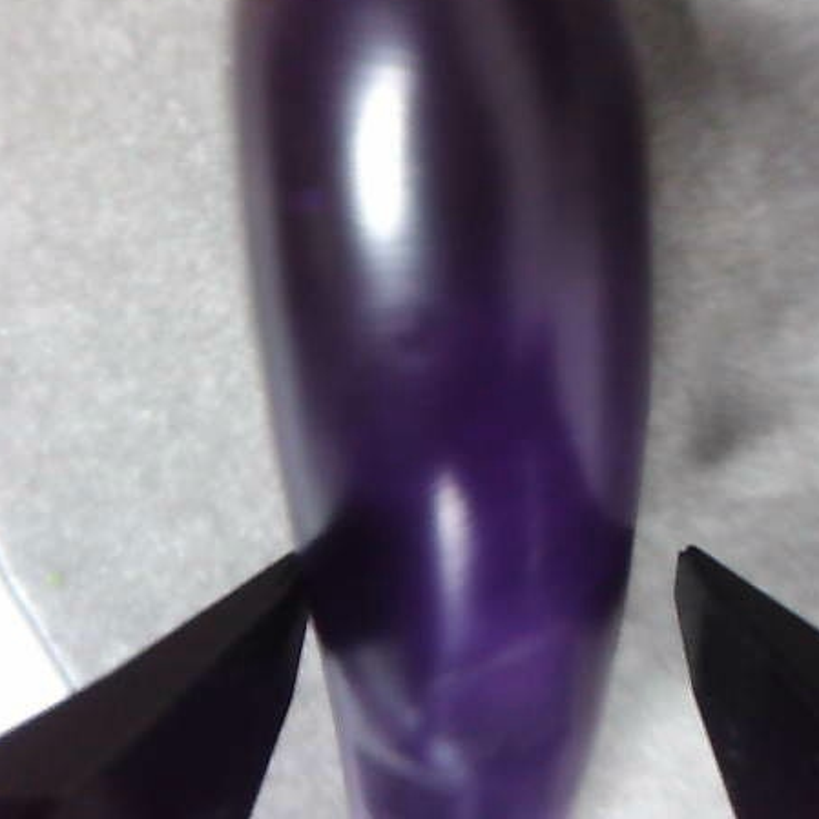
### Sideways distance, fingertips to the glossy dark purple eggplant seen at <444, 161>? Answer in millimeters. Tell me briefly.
6 millimetres left, more or less.

